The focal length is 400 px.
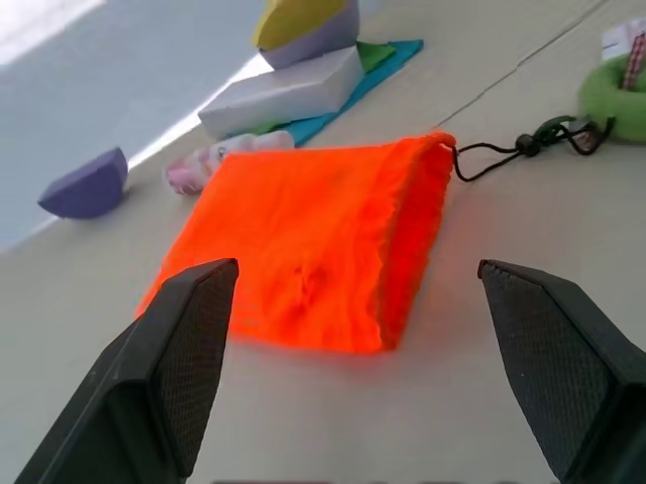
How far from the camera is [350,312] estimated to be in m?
0.16

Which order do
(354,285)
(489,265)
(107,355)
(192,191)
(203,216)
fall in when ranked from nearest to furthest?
(107,355)
(489,265)
(354,285)
(203,216)
(192,191)

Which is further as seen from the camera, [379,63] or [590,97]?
[379,63]

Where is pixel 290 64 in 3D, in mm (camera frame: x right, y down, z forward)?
(-38, -209, 459)

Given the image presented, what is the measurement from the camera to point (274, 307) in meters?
0.18

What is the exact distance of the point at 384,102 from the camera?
1.166ft

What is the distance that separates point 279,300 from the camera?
0.18 m

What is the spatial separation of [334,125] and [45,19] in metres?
0.58

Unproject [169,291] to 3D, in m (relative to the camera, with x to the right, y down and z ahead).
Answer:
(-0.029, 0.009, 0.075)

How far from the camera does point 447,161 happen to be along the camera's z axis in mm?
210

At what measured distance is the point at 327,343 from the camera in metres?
0.17

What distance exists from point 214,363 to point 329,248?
10.2 cm

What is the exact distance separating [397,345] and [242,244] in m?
0.11

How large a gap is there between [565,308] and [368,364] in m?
0.10

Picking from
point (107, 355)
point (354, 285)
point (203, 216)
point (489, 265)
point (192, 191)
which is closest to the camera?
point (107, 355)

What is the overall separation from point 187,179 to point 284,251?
0.755 ft

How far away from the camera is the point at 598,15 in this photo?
0.968 ft

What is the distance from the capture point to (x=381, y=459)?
13.4 centimetres

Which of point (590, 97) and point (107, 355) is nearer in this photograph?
point (107, 355)

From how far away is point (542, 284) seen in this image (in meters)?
0.08

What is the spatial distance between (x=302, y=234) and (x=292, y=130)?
23.4 centimetres

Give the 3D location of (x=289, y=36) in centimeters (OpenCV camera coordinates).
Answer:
(-3.9, -24.4, 46.3)
